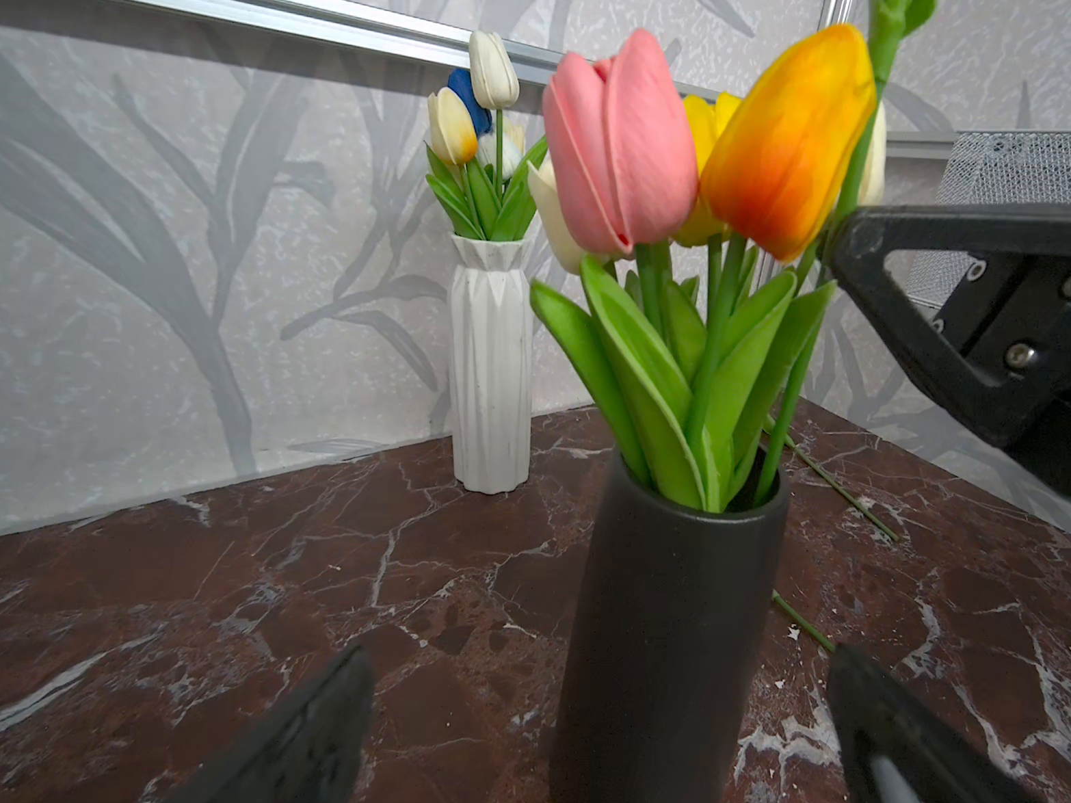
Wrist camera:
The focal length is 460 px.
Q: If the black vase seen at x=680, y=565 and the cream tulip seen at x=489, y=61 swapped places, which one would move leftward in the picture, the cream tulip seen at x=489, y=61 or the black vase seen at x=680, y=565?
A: the black vase
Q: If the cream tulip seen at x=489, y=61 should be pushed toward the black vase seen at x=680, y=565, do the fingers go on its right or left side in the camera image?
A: left
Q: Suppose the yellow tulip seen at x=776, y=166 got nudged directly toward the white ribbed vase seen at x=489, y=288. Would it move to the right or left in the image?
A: left
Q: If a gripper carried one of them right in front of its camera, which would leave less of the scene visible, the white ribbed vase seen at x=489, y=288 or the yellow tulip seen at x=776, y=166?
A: the white ribbed vase
